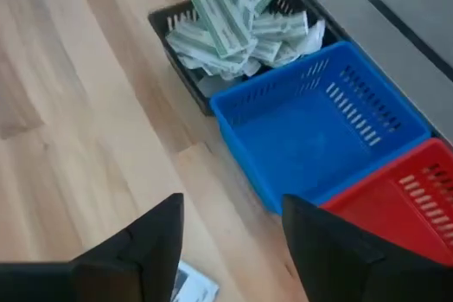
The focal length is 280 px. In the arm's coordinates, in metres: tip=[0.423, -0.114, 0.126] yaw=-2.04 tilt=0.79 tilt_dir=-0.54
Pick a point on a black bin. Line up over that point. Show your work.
Black bin: pixel (165, 16)
Going straight down, the gripper lands at: (208, 246)
Error right in the picture ≈ -0.045 m
Error up in the picture ≈ 0.204 m
Picture right, in the arm's axes = (cos(yaw), sin(yaw)) = (cos(-2.04), sin(-2.04)) = (-0.452, -0.892)
Picture up, in the arm's axes = (-sin(yaw), cos(yaw)) = (0.892, -0.452)
Move = error right * picture right + error up * picture up = -0.045 * (-0.452, -0.892) + 0.204 * (0.892, -0.452) = (0.202, -0.052) m
Target = tip + move = (0.423, -0.114) + (0.202, -0.052) = (0.625, -0.166) m
Distance to move = sqrt(0.202^2 + (-0.052)^2) = 0.209 m
Lined up already (within 0.02 m)? 0.209 >= 0.02, so no
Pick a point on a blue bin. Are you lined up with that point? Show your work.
Blue bin: pixel (319, 122)
Going straight down, the gripper lands at: (208, 246)
Error right in the picture ≈ 0.114 m
Error up in the picture ≈ 0.123 m
Picture right, in the arm's axes = (cos(yaw), sin(yaw)) = (cos(-2.04), sin(-2.04)) = (-0.452, -0.892)
Picture up, in the arm's axes = (-sin(yaw), cos(yaw)) = (0.892, -0.452)
Move = error right * picture right + error up * picture up = 0.114 * (-0.452, -0.892) + 0.123 * (0.892, -0.452) = (0.058, -0.157) m
Target = tip + move = (0.423, -0.114) + (0.058, -0.157) = (0.481, -0.271) m
Distance to move = sqrt(0.058^2 + (-0.157)^2) = 0.167 m
Lined up (within 0.02 m)? 0.167 >= 0.02, so no
